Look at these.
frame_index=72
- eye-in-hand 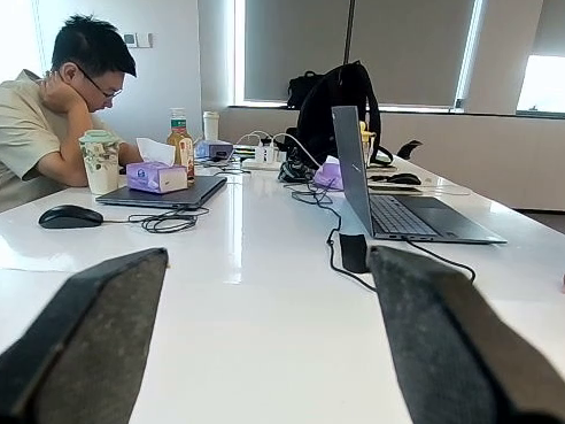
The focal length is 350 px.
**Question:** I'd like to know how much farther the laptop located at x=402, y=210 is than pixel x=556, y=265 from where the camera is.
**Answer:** 23.8 cm

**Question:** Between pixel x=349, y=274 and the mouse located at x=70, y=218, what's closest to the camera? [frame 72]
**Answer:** pixel x=349, y=274

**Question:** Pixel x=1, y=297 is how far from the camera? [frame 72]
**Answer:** 40.8 cm

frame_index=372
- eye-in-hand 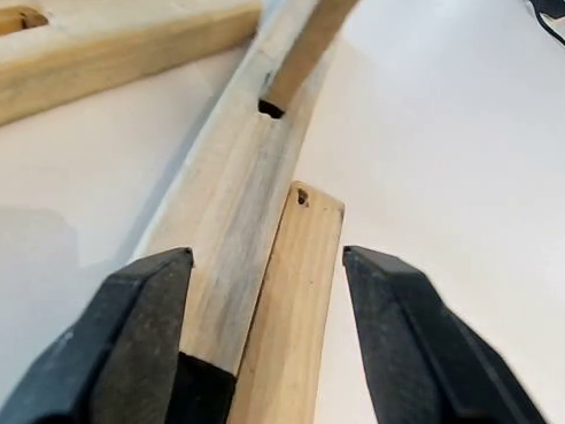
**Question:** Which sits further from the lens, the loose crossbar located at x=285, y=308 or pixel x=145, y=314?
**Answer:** the loose crossbar located at x=285, y=308

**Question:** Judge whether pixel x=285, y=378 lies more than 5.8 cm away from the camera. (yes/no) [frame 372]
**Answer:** yes

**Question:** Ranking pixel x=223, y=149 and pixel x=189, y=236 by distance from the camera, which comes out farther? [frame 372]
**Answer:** pixel x=223, y=149

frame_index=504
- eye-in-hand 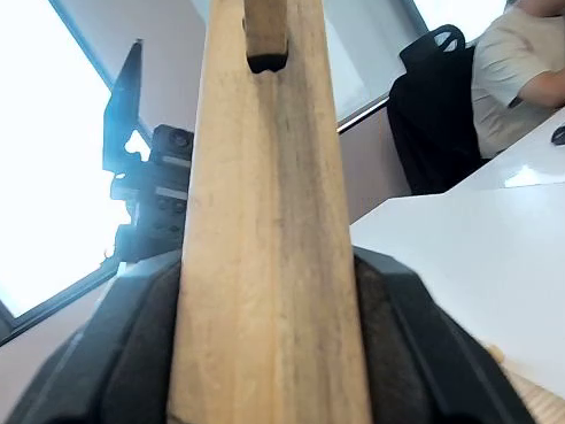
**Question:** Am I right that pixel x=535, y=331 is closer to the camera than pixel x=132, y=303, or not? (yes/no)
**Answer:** no

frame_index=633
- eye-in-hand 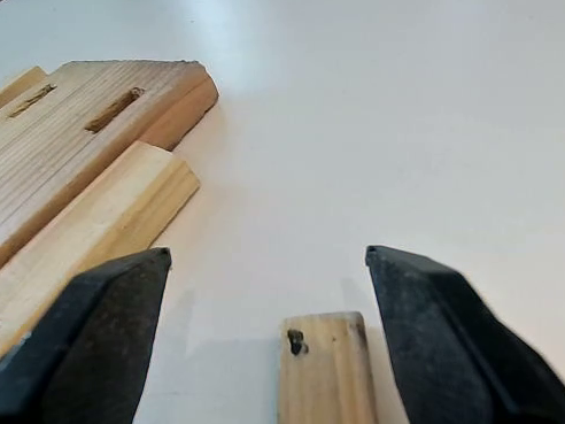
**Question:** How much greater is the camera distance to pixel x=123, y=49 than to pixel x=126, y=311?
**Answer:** 25.3 cm

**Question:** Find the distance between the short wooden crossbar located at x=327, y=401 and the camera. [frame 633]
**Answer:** 8.7 cm

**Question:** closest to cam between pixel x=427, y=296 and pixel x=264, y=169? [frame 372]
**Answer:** pixel x=427, y=296

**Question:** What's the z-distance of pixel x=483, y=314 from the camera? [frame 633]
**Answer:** 6.0 cm

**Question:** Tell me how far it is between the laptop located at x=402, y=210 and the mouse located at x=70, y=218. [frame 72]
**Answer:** 68.7 cm

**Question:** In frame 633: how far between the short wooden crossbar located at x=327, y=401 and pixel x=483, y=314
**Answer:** 4.7 cm

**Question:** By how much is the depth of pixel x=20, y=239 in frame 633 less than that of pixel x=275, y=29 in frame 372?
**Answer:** 4.3 cm

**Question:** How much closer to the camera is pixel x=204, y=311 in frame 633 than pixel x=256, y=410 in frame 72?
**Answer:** 14.8 cm

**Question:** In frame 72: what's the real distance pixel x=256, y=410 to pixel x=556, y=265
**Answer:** 55.8 cm

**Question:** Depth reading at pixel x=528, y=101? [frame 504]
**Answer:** 103.6 cm

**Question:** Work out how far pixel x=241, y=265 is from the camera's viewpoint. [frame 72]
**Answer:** 52.8 cm

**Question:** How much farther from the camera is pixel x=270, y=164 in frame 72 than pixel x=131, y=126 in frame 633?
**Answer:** 108.8 cm

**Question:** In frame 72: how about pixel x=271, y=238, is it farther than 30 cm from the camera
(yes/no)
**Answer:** yes

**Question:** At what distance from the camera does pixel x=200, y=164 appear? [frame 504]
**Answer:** 9.7 cm

